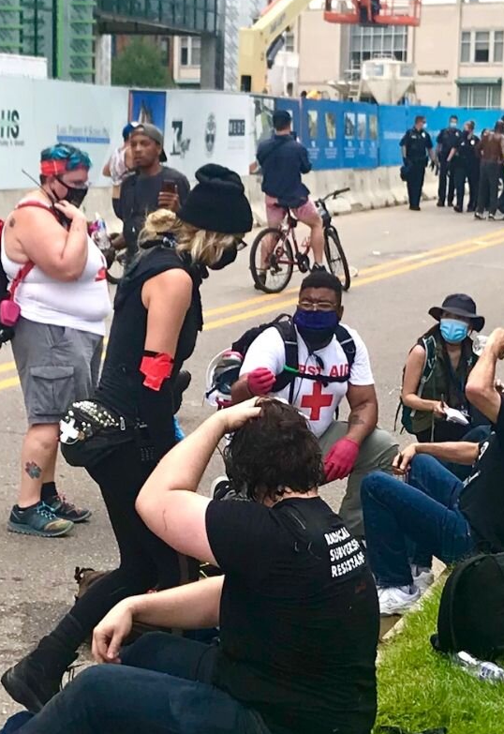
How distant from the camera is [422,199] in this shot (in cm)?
3147

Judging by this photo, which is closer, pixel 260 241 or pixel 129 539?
pixel 129 539

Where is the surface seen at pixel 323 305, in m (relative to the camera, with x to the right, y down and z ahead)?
(0.29, -0.25, 6.17)

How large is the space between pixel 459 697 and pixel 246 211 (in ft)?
5.77

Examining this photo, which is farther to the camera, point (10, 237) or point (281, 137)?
point (281, 137)

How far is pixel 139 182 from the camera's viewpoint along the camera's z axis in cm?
1026

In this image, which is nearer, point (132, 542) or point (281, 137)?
point (132, 542)

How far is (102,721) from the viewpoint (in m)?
3.81

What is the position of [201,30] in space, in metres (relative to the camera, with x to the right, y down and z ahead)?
(-1.76, -11.82, 53.75)

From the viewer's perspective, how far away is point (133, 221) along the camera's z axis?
409 inches

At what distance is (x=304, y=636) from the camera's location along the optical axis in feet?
12.3

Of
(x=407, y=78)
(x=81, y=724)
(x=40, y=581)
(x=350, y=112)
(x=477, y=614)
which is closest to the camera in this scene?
(x=81, y=724)

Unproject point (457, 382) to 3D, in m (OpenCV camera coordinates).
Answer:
(1.00, 0.08, 7.42)

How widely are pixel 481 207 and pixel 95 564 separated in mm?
21533

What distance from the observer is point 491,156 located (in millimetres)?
26717

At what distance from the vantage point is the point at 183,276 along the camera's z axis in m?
5.18

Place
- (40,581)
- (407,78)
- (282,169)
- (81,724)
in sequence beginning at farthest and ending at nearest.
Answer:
(407,78) → (282,169) → (40,581) → (81,724)

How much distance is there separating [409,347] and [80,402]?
7572 mm

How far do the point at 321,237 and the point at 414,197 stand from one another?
12.8m

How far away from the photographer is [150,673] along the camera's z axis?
3.92m

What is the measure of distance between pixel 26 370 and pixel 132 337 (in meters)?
1.83

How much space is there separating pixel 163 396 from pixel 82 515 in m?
2.21

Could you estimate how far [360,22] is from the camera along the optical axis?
214 feet
